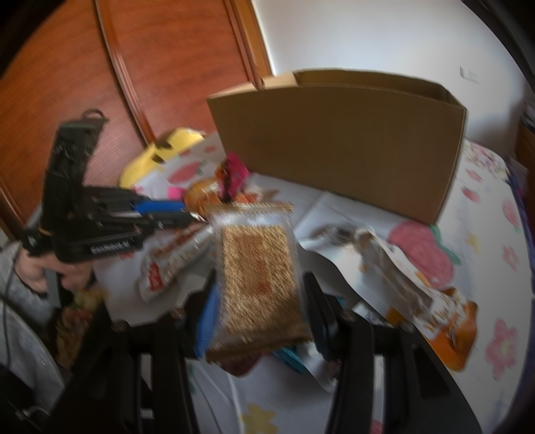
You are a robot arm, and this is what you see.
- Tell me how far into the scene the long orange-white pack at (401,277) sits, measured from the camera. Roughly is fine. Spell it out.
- Four inches
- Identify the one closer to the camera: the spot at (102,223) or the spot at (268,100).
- The spot at (102,223)
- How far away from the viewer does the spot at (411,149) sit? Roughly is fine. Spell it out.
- Five inches
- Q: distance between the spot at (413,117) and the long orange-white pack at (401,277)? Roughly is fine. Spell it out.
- Five inches
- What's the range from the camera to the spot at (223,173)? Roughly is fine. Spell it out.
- Ten inches
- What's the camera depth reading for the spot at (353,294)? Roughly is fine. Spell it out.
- Five inches
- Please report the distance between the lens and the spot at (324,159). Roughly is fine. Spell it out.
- Eight inches
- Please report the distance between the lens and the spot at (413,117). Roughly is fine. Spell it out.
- Four inches
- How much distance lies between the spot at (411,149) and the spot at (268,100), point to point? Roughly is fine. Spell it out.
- Six inches
